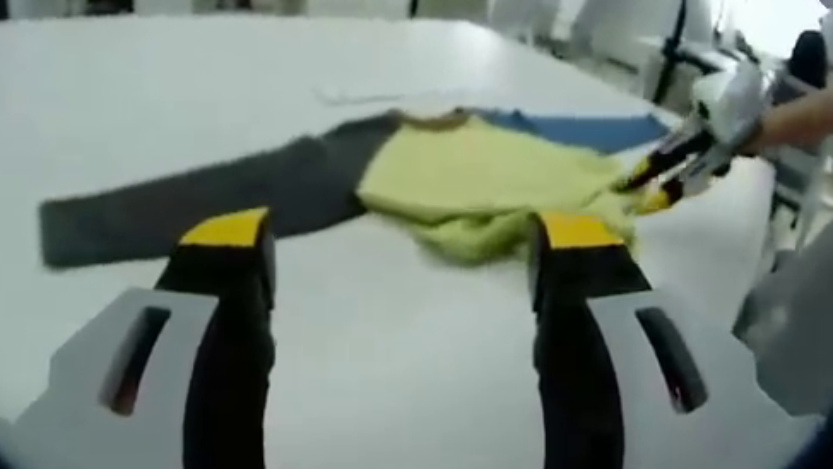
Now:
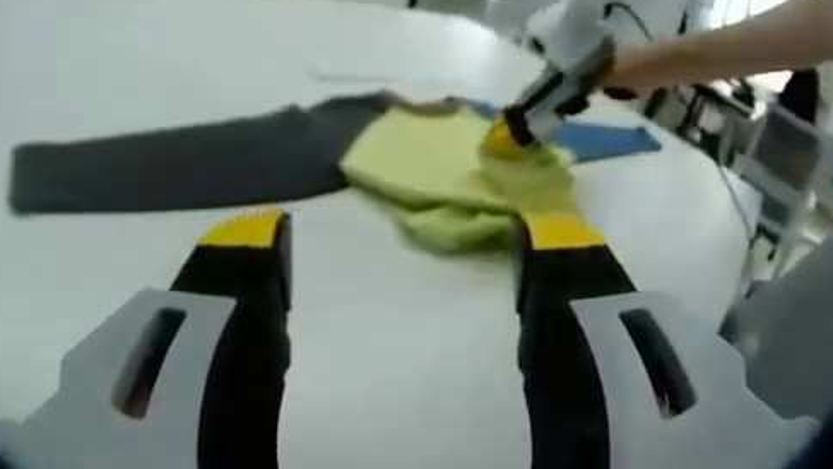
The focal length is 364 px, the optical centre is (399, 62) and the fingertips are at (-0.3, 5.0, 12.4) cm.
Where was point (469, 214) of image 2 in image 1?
[487, 222]
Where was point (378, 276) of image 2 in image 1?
[403, 293]
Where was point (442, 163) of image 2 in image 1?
[455, 175]
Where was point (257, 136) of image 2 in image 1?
[272, 170]
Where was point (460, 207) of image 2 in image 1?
[478, 217]
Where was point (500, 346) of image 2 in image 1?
[520, 346]
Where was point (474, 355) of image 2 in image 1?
[493, 360]
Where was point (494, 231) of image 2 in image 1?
[512, 233]
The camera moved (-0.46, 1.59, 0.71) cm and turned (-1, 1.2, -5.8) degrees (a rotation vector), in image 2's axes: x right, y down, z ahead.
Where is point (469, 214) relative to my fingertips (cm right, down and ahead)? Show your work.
Same point in image 1: (487, 222)
Lens distortion: too large to triangulate
Depth by eye ≈ 28.8 cm
Right of the camera ≈ 6.0 cm
Down from the camera ≈ 13.0 cm
From the fingertips = (right, down, depth) − fingertips = (6.0, 13.0, 28.8) − (-0.3, 5.0, 12.4) = (6.3, 8.0, 16.4) cm
Between the fingers? no
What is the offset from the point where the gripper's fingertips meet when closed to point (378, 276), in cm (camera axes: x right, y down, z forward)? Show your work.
Same point in image 1: (403, 293)
Lens distortion: too large to triangulate
Depth by eye ≈ 22.6 cm
Right of the camera ≈ -1.4 cm
Down from the camera ≈ 15.2 cm
From the fingertips = (right, down, depth) − fingertips = (-1.4, 15.2, 22.6) − (-0.3, 5.0, 12.4) = (-1.1, 10.2, 10.2) cm
Between the fingers? no
